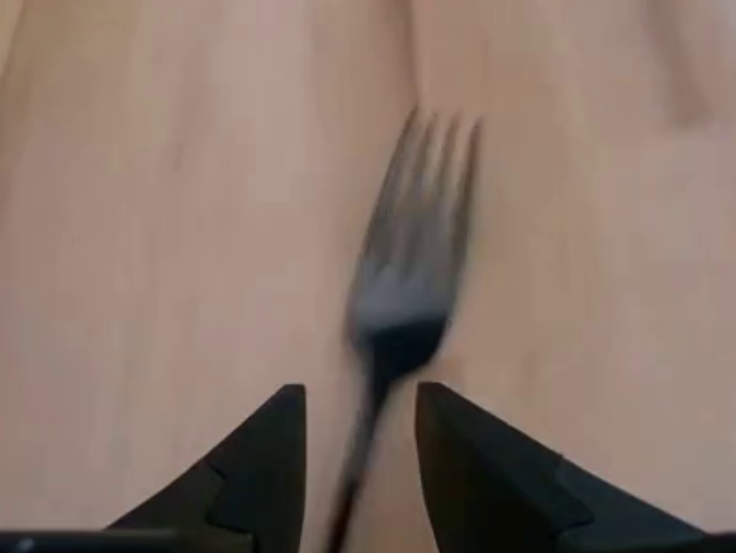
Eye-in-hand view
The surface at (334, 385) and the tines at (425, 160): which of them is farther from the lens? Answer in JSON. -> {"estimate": "tines at (425, 160)"}
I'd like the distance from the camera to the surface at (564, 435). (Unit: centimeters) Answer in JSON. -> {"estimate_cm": 14.0}
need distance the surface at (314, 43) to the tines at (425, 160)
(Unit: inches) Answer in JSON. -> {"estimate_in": 2.3}
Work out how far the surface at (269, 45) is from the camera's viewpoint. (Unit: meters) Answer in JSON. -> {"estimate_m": 0.198}
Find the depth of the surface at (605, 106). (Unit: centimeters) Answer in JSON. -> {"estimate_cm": 18.3}
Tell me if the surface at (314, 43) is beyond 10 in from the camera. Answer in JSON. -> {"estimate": false}
